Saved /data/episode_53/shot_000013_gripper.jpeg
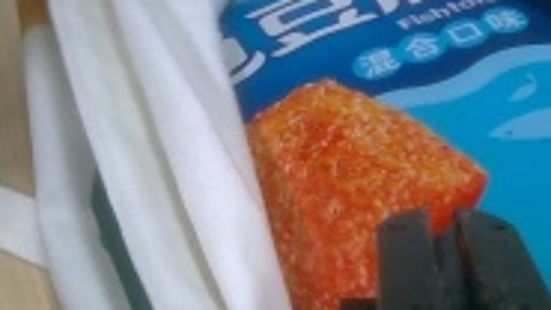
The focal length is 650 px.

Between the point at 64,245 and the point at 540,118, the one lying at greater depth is the point at 64,245.
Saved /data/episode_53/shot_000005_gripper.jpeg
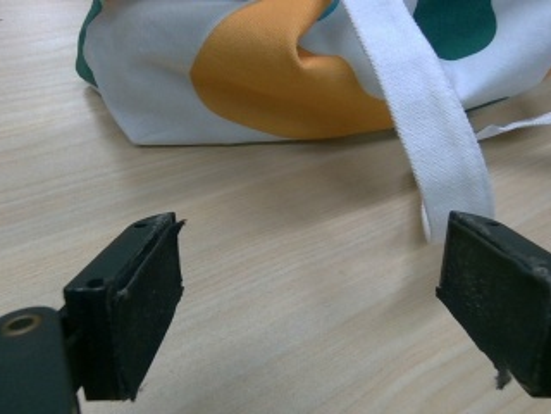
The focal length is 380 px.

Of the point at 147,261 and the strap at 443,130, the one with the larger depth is the strap at 443,130.
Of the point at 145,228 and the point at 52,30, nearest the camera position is the point at 145,228.
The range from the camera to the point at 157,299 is 8.3 cm.
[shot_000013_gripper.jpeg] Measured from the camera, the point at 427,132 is 17.2 cm away.
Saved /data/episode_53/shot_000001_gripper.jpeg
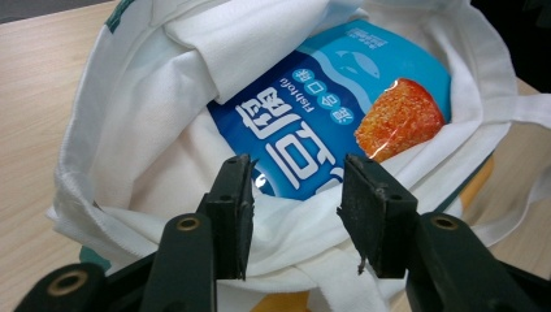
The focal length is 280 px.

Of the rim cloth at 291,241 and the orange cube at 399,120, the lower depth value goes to the rim cloth.
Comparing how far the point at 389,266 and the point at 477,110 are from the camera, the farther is the point at 477,110.
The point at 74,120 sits 10.9 cm from the camera.
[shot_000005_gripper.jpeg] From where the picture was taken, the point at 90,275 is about 6.8 cm away.
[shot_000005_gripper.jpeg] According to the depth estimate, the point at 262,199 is 19.1 cm from the camera.
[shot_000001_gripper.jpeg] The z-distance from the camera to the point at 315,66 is 23.0 cm.
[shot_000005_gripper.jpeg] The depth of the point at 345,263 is 17.3 cm.
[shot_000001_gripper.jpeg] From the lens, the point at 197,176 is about 17.0 cm away.
